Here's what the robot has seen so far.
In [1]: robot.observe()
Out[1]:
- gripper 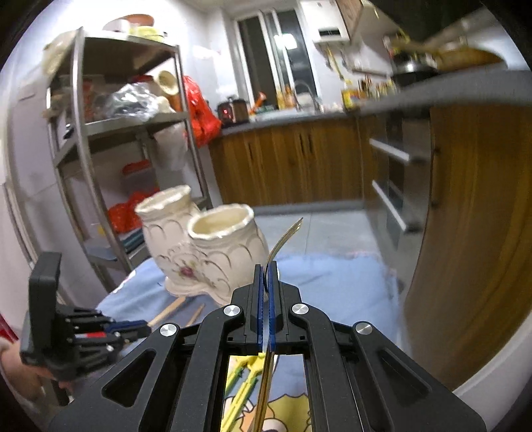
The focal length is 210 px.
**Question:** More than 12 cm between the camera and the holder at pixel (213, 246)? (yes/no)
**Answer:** Yes.

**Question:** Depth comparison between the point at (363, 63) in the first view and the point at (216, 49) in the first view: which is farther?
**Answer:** The point at (216, 49) in the first view is the more distant one.

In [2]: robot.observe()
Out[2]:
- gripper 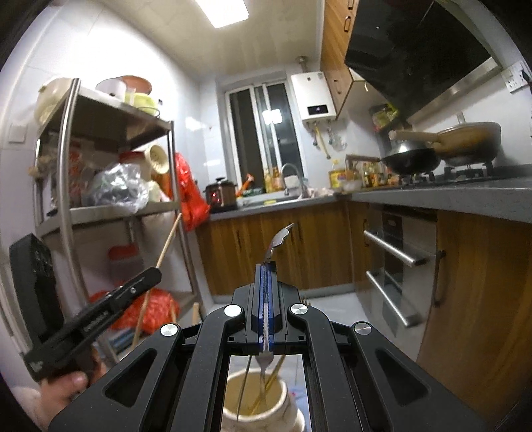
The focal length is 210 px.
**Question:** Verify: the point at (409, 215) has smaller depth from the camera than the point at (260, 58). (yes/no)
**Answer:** Yes.

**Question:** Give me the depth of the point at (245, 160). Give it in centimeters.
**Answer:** Its depth is about 218.6 cm.

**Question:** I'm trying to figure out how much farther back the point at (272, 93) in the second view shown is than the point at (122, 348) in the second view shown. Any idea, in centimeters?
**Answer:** I'd say 164.5 cm.

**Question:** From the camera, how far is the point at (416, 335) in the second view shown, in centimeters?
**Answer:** It's 42.7 cm away.

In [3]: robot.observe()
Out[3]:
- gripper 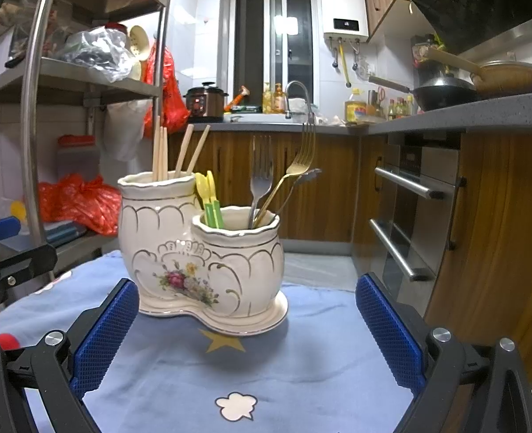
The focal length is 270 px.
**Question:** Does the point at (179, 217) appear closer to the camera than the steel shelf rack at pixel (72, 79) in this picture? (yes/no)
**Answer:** Yes.

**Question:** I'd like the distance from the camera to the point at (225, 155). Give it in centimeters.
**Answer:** I'd estimate 158.3 cm.

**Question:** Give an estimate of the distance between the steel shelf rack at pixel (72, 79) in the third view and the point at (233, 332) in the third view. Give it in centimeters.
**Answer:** It comes to 62.3 cm.

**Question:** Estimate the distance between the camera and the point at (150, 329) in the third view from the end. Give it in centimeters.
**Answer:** Maybe 19.5 cm.

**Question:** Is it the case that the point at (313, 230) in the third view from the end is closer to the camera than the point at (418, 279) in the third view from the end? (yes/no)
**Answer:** No.

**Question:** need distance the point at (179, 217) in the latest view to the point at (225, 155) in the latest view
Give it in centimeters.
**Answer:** roughly 140.4 cm

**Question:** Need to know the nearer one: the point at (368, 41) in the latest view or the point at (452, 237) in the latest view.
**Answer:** The point at (452, 237) in the latest view, it seems.

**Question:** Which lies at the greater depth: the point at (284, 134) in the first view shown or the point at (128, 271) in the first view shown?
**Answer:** That's the point at (284, 134) in the first view shown.

